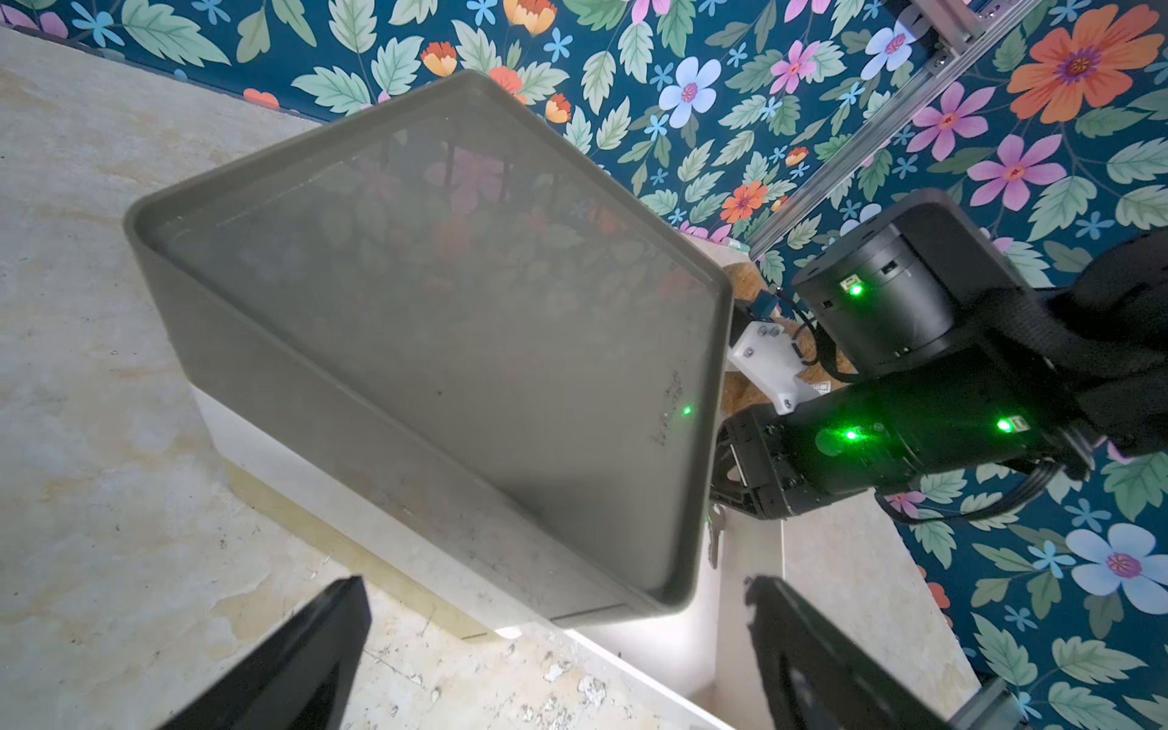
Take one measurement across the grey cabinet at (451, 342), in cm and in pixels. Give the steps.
Actual size ≈ 19.9 cm
Edge pixels: (230, 163), (701, 546)
Size in pixels = √((701 - 230)² + (546 - 163)²) = 607 px
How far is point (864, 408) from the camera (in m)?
0.208
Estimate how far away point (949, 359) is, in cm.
18.2
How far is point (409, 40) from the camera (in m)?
0.453
